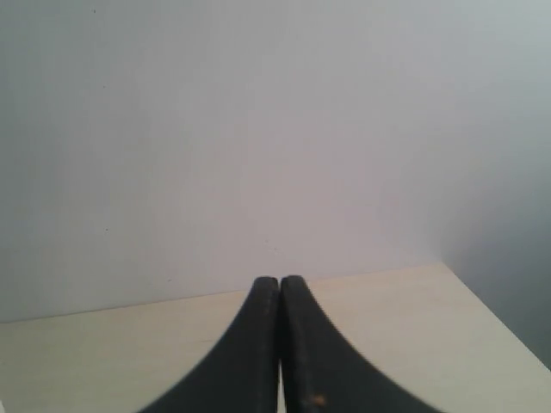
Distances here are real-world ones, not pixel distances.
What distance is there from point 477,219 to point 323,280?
0.328m

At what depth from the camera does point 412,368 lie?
24.30 inches

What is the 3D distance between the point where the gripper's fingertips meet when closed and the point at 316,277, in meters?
0.755

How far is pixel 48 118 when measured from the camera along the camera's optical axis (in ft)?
2.299

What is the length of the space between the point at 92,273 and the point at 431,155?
0.670 meters

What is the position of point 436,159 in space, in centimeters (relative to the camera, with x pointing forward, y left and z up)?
(78.8, -30.1, 5.7)

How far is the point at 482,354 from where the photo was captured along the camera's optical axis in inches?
24.98

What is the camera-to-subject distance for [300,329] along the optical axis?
0.289ft

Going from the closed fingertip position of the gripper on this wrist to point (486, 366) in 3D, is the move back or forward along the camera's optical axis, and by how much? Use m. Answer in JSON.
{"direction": "forward", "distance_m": 0.492}

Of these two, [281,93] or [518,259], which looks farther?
[518,259]

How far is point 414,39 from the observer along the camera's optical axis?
27.69 inches

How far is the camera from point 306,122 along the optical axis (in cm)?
73.8

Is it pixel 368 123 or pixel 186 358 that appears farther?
pixel 368 123

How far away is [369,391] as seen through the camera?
0.065 metres

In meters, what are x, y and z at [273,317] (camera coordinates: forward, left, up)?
(0.095, 0.000, -0.029)

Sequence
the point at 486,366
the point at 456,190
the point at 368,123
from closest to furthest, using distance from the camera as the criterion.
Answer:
1. the point at 486,366
2. the point at 368,123
3. the point at 456,190

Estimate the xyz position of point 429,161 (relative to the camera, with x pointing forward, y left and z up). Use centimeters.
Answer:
(78.8, -28.6, 5.3)

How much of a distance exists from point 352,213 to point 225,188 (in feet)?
0.809

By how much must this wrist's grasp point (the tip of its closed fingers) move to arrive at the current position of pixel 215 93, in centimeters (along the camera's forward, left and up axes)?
(58.7, 9.9, 19.5)

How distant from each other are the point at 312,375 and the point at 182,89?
2.224 ft

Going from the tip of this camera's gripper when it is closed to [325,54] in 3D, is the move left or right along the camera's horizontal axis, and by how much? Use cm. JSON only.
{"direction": "right", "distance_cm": 8.2}

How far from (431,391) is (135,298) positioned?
1.802 feet

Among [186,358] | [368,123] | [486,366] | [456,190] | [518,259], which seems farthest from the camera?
[518,259]

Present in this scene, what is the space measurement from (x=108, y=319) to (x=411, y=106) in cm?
67.5

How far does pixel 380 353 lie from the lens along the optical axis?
653 millimetres

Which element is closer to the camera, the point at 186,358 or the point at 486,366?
the point at 486,366

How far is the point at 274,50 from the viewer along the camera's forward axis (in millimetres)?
689
